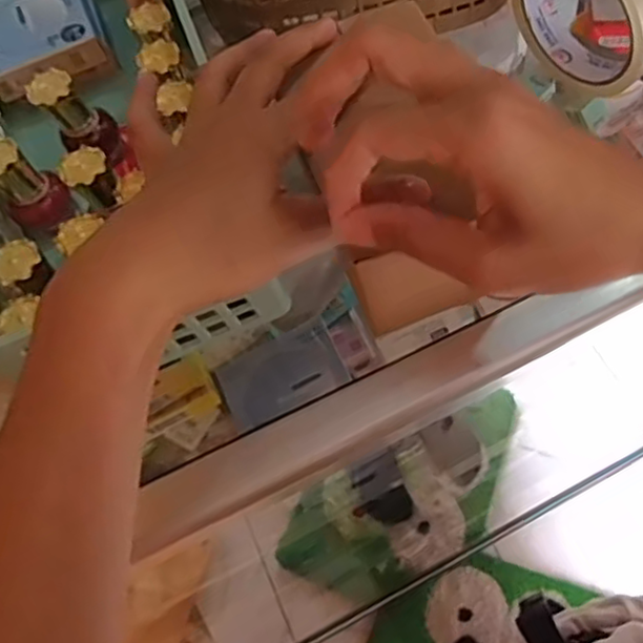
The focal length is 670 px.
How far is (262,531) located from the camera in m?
1.32

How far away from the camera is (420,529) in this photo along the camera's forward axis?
4.136 ft

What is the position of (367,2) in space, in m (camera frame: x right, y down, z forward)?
(0.027, -0.184, 0.377)

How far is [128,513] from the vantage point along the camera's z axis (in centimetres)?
26.6

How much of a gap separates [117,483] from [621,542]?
1187 mm

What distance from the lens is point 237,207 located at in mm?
251

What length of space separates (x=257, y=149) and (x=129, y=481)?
5.11 inches

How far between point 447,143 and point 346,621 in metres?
1.23

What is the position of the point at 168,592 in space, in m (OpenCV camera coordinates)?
(-0.233, 0.432, 1.192)

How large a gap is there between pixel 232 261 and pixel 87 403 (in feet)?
0.21

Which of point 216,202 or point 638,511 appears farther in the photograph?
point 638,511

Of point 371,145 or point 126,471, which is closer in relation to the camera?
point 371,145

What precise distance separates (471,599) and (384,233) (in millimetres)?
1126

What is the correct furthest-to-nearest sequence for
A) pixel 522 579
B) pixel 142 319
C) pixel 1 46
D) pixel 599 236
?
pixel 522 579 → pixel 1 46 → pixel 142 319 → pixel 599 236

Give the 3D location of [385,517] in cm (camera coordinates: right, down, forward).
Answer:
(12.6, 35.9, 127.8)

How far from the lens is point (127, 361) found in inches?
9.38

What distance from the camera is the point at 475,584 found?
3.956 feet

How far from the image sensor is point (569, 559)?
4.124ft

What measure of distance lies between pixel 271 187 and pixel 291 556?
113.5 centimetres

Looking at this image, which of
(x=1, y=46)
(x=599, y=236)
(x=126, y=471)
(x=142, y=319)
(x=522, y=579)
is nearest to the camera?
(x=599, y=236)

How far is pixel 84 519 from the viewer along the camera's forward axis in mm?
244

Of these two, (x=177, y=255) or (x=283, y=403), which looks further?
(x=283, y=403)

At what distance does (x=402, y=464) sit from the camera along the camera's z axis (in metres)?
1.30
